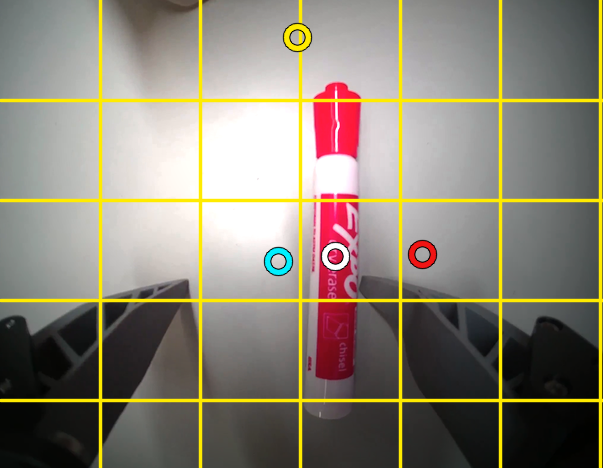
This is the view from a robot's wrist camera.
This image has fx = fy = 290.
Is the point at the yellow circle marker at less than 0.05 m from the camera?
No.
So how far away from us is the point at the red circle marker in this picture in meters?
It's roughly 0.116 m from the lens.
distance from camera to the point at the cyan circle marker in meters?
It's about 0.117 m away.
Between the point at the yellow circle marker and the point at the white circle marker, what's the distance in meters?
roughly 0.094 m
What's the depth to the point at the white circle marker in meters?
Looks like 0.098 m.
